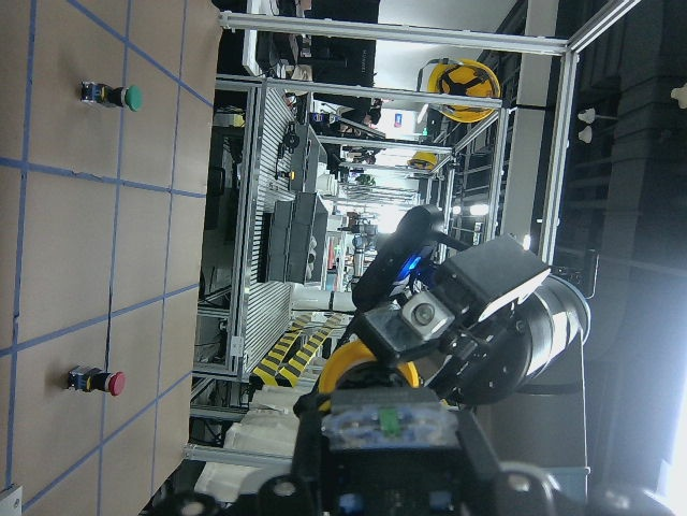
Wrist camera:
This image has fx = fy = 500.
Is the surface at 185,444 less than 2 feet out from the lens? no
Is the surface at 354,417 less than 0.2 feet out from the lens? no
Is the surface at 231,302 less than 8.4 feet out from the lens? yes
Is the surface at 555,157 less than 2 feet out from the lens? no
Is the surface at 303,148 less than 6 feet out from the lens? no
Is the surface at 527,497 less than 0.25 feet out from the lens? no
